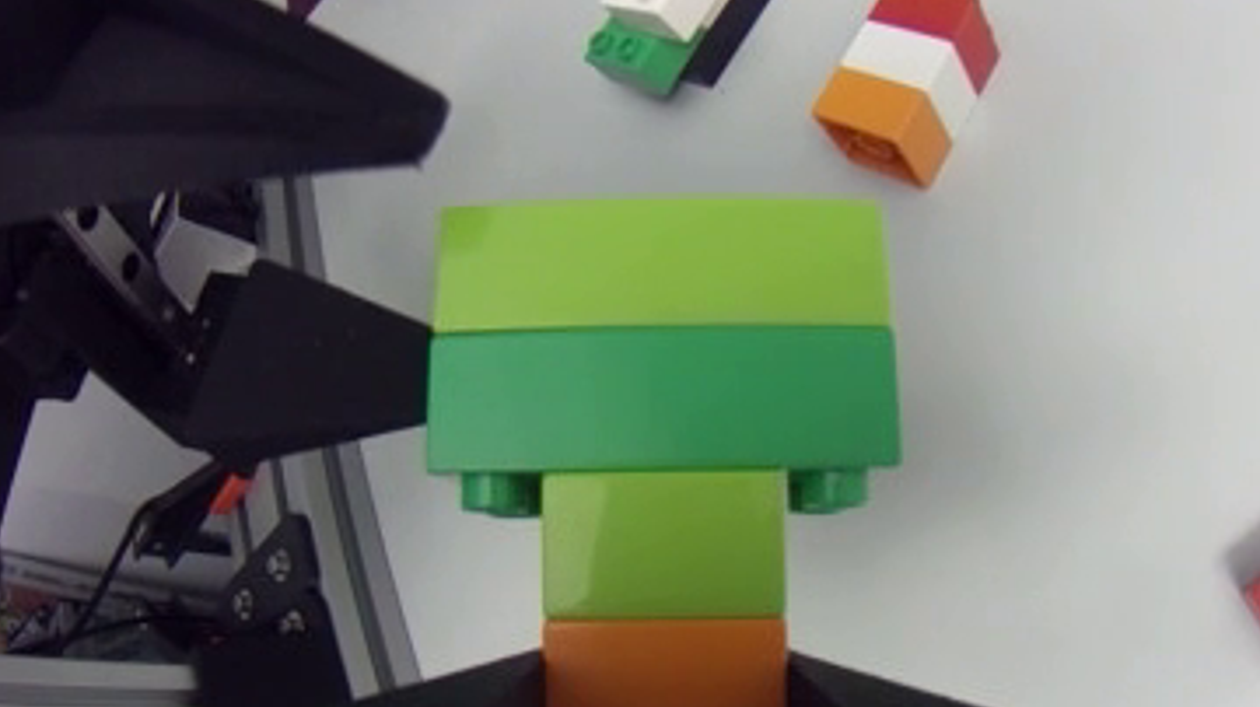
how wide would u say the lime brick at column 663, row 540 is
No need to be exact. 0.02 metres
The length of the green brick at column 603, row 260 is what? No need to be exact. 0.06 metres
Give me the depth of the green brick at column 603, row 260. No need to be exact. 0.10 metres
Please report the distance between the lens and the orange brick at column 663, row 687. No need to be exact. 0.10 metres
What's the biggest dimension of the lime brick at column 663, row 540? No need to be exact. 0.03 metres
